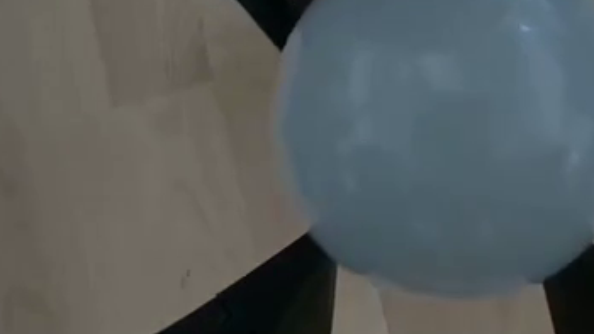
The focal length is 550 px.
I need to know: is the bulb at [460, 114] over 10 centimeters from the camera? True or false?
False

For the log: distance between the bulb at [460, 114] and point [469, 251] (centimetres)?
1.9 centimeters

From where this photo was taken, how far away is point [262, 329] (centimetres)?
6.7 centimeters

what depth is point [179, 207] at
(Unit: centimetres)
23.6 centimeters

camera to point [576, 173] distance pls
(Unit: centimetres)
6.9 centimeters

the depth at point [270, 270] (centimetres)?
8.6 centimeters

